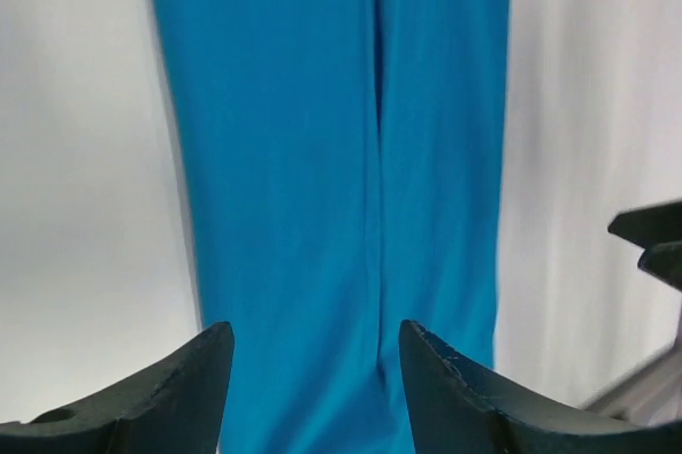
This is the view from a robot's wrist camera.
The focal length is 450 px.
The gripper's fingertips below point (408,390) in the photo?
no
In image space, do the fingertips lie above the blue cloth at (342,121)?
no
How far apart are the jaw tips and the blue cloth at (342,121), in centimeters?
12.3
